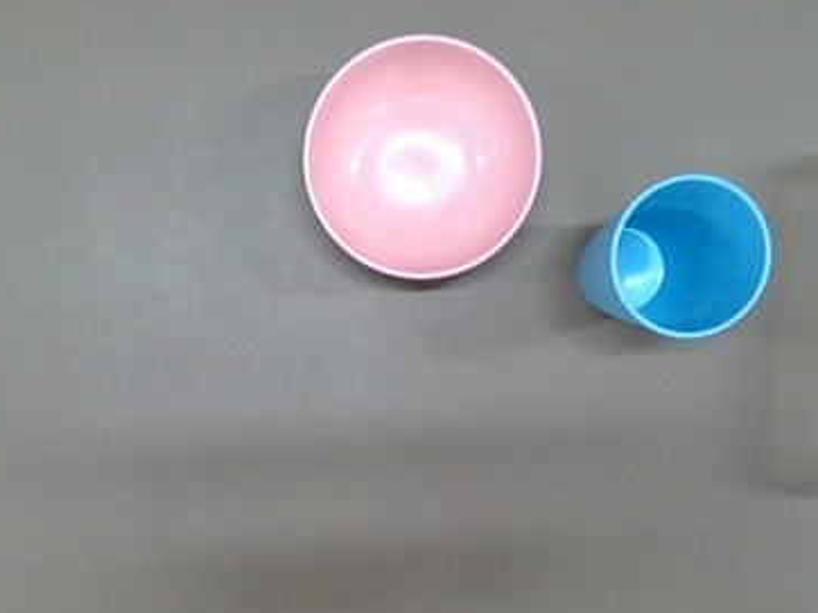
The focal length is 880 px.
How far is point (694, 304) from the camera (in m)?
0.506
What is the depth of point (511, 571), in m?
0.578
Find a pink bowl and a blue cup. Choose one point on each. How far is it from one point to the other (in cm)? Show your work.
Pink bowl: at (423, 139), depth: about 53.8 cm
Blue cup: at (681, 268), depth: about 53.2 cm
Offset in the image plane: about 17.6 cm
Depth offset = 53.8 - 53.2 = 0.6 cm
Straight-line distance = sqrt(offset in the image plane^2 + depth offset^2) = sqrt(17.6^2 + 0.6^2) = 17.6 cm
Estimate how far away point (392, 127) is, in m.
0.536
